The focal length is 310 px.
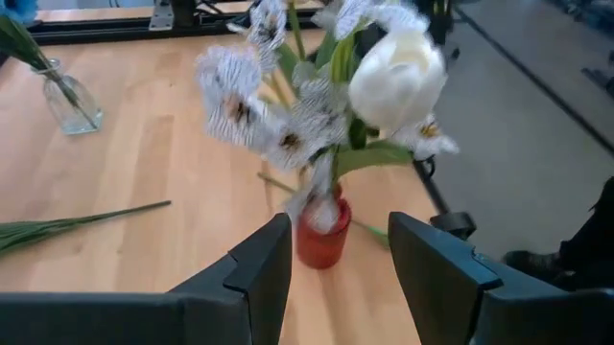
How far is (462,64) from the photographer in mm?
2572

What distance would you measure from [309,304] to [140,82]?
21.36 inches

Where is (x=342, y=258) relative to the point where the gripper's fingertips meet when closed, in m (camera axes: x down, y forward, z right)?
(0.089, 0.295, 0.033)

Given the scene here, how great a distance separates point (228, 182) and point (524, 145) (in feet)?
7.076

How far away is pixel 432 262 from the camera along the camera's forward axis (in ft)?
0.244

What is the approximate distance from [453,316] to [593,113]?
300.7 centimetres

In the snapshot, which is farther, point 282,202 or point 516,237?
point 516,237

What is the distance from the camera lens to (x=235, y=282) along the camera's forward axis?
0.060 metres

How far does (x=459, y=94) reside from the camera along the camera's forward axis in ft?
7.578

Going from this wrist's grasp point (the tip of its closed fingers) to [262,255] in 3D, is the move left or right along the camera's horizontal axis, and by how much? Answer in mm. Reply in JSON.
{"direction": "left", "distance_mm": 21}

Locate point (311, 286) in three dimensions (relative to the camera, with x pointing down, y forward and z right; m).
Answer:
(0.135, 0.380, 0.002)

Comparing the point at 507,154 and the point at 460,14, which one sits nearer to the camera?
the point at 507,154

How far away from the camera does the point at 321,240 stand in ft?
1.100

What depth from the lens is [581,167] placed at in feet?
6.214

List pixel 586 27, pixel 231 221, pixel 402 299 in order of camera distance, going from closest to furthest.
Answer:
pixel 402 299
pixel 231 221
pixel 586 27

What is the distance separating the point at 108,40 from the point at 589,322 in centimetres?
90.4

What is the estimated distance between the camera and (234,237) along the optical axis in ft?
1.364

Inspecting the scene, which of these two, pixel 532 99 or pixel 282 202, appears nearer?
pixel 282 202

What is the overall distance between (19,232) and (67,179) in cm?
10.4

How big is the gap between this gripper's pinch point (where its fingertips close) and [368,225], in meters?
0.340

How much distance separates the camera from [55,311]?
0.034 meters

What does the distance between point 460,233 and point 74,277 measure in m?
0.503

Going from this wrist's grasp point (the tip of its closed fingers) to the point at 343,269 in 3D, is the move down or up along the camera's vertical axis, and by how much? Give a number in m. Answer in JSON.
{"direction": "down", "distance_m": 0.101}

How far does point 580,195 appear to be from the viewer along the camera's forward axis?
1759mm

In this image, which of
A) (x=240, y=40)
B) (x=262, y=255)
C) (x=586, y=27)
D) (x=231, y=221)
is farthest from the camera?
(x=586, y=27)

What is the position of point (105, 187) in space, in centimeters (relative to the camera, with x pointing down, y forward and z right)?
(1.8, 45.6, -30.3)

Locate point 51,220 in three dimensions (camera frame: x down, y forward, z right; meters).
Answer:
(0.060, 0.403, -0.339)
